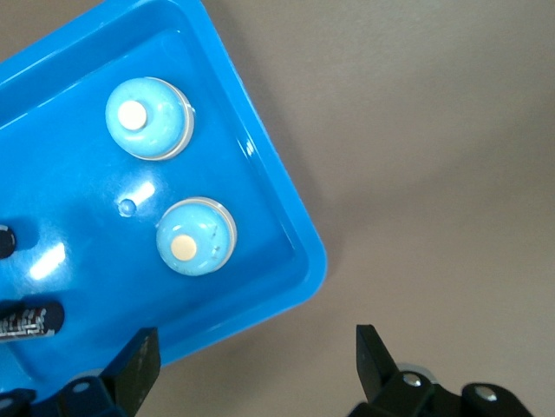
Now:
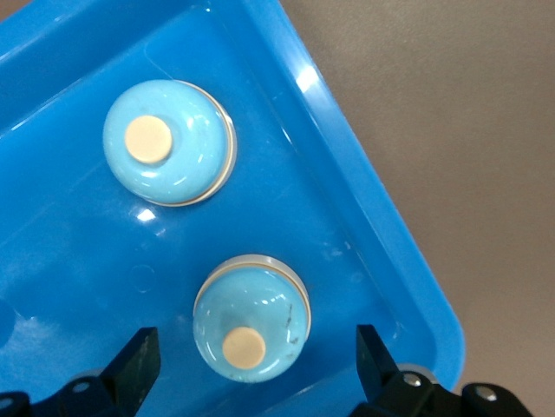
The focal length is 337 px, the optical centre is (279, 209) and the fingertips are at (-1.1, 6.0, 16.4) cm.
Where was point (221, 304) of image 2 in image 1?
[173, 222]
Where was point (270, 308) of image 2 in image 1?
[202, 227]
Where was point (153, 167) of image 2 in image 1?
[135, 132]
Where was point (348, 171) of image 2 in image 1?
[258, 144]
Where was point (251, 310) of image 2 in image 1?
[190, 227]
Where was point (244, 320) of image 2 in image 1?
[185, 232]
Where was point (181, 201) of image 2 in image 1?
[153, 156]
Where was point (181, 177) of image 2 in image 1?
[152, 140]
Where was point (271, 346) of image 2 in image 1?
[201, 249]
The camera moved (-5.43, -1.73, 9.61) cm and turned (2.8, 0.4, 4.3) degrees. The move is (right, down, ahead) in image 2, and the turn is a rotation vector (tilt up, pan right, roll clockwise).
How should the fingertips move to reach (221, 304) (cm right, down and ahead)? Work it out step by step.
Match in image 1: (173, 222)
Lens distortion: small
With the camera's turn undone = (173, 222) rotated by (-2.8, -0.4, -4.3) degrees = (172, 247)
Disparity in y = 247 - 304 = -57 px
Pixels from centre = 247 - 209 = 38 px
Depth = (focal length × move down - pixels from centre × move ahead) / disparity = (337 × (-1.73) - 38 × 9.61) / (-57) = (-583.01 - 365.18) / (-57) = -948.19 / (-57) = 16.6 cm
Right of the camera = (x - centre x) × depth / focal length = (221 - 279) × 16.6 / 337 = -2.9 cm
Down from the camera = (y - centre y) × depth / focal length = (304 - 209) × 16.6 / 337 = 4.7 cm
From the fingertips = (right, down, depth) - fingertips = (-2.9, 4.7, 16.6) - (-1.1, 6.0, 16.4) = (-1.8, -1.3, 0.2) cm
Between the fingers? maybe
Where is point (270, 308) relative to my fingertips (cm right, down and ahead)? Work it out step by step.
Match in image 1: (202, 227)
Lens distortion: small
With the camera's turn undone = (202, 227) rotated by (-2.8, -0.4, -4.3) degrees = (201, 249)
Disparity in x = 201 - 270 = -69 px
Pixels from centre = 201 - 279 = -78 px
Depth = (focal length × move right - pixels from centre × move ahead) / disparity = (337 × (-5.43) - (-78) × 9.61) / (-69) = (-1829.91 - (-749.58)) / (-69) = -1080.33 / (-69) = 15.7 cm
Right of the camera = (x - centre x) × depth / focal length = (270 - 279) × 15.7 / 337 = -0.4 cm
Down from the camera = (y - centre y) × depth / focal length = (308 - 209) × 15.7 / 337 = 4.6 cm
From the fingertips = (right, down, depth) - fingertips = (-0.4, 4.6, 15.7) - (-1.1, 6.0, 16.4) = (0.7, -1.4, -0.7) cm
Between the fingers? maybe
